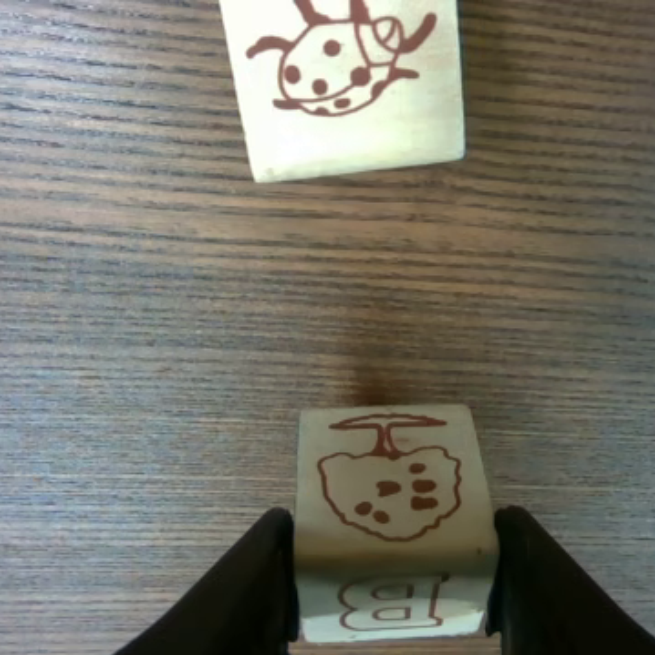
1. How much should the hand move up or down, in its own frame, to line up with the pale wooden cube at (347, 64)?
7 centimetres up
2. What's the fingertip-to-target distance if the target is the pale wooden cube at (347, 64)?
Approx. 7 centimetres
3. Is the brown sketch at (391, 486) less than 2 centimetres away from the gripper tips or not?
Yes
